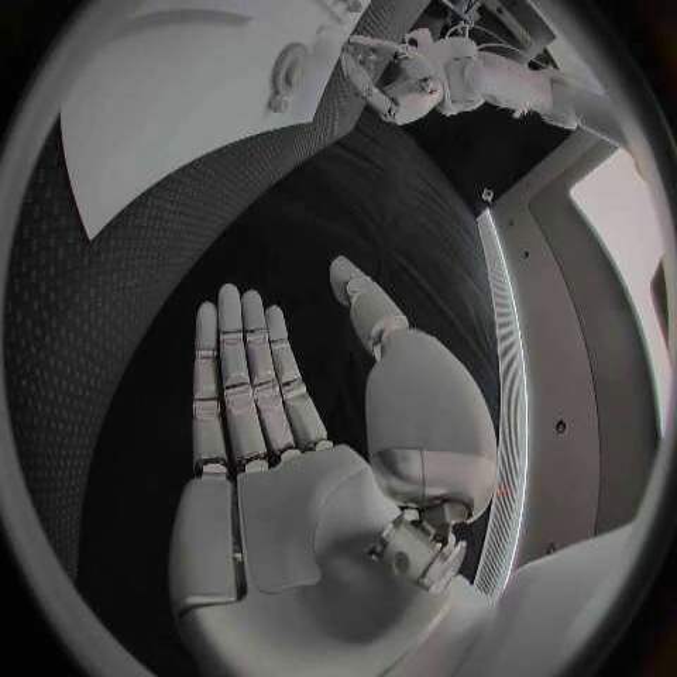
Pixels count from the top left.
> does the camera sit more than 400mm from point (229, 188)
No.
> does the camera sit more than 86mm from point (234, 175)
Yes.
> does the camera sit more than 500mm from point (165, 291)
No.
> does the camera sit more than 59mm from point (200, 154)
Yes.
